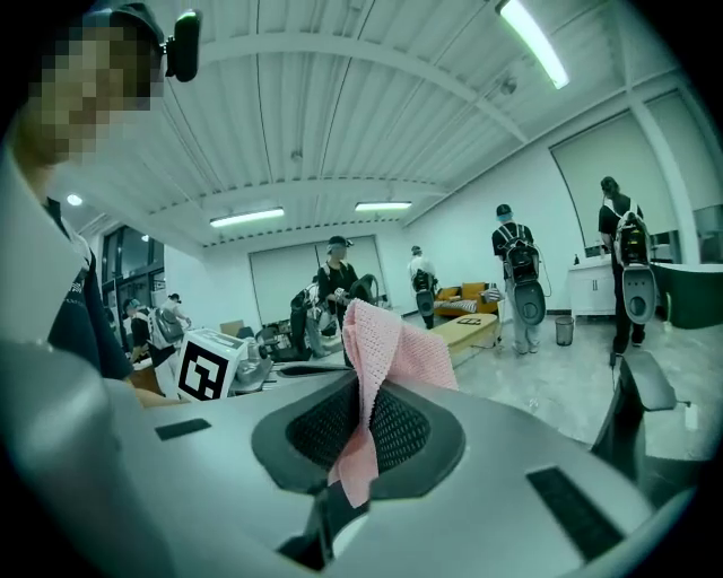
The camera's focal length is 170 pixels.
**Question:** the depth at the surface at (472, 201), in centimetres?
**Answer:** I'd estimate 291.6 cm.

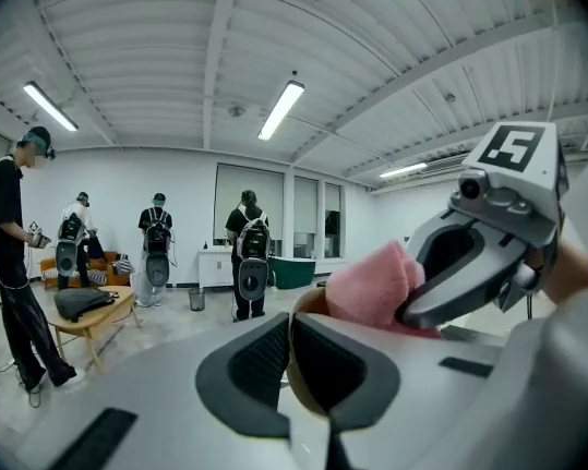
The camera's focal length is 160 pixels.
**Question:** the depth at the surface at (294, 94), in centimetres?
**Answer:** I'd estimate 143.7 cm.

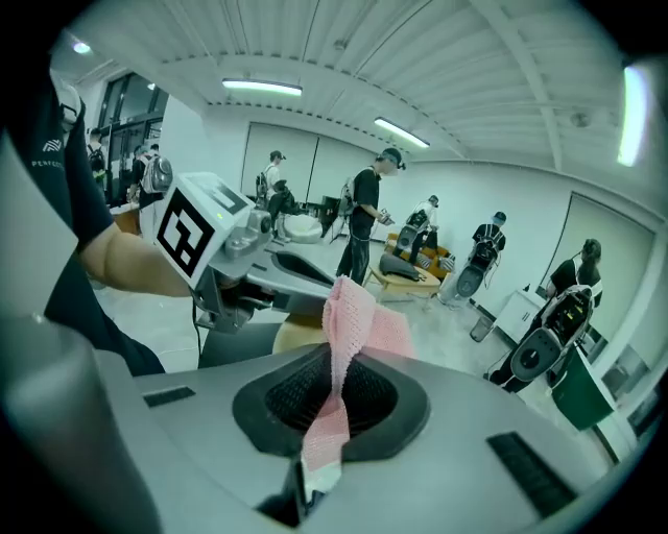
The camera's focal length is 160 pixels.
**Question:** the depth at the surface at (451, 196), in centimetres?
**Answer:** I'd estimate 293.3 cm.

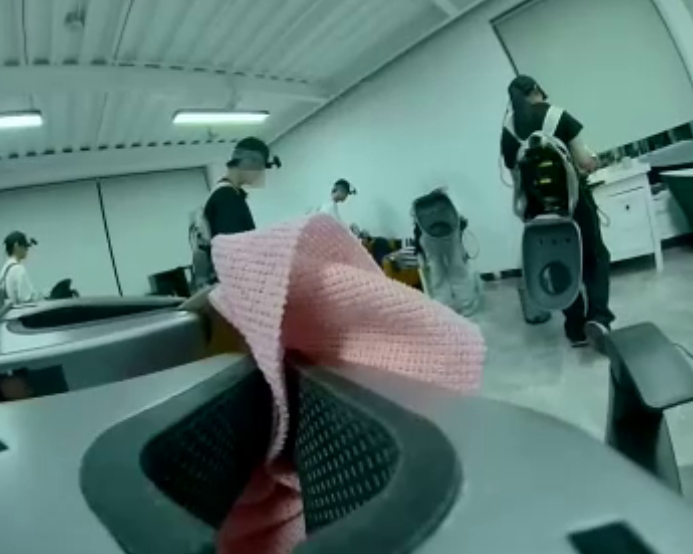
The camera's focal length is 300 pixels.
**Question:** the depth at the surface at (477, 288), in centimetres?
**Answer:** I'd estimate 285.8 cm.

